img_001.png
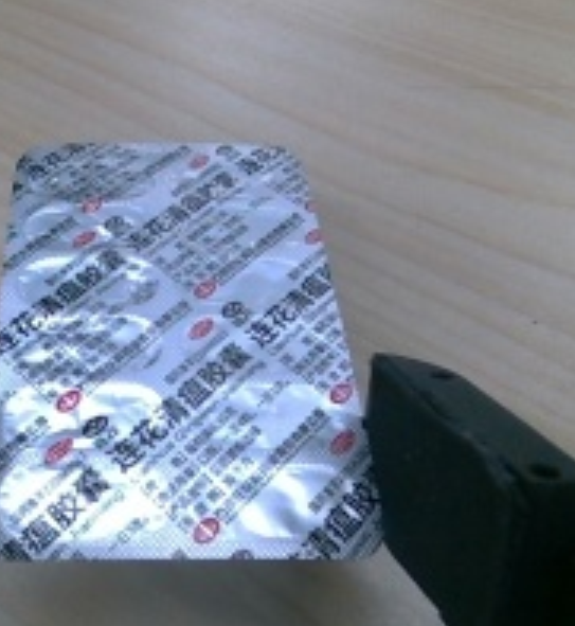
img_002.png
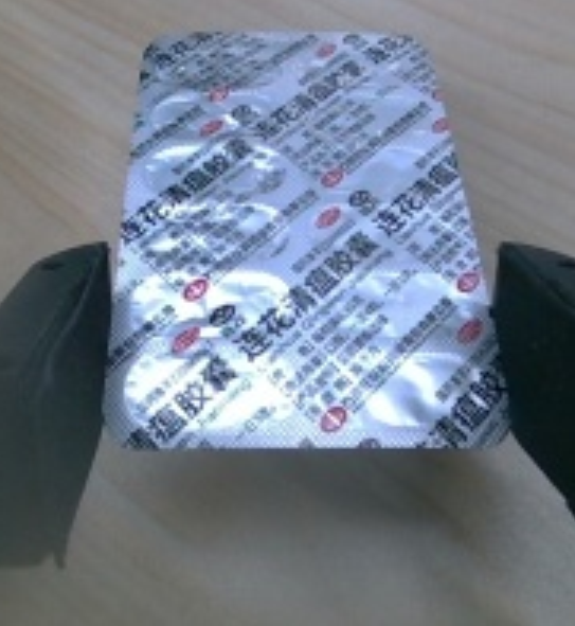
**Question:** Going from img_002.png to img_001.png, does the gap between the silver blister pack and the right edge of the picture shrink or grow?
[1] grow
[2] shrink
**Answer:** [1] grow

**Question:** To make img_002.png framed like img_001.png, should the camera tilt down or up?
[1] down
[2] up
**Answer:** [2] up

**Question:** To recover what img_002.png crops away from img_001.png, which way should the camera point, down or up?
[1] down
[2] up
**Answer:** [2] up

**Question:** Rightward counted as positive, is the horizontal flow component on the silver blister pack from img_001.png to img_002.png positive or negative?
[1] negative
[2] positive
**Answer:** [2] positive

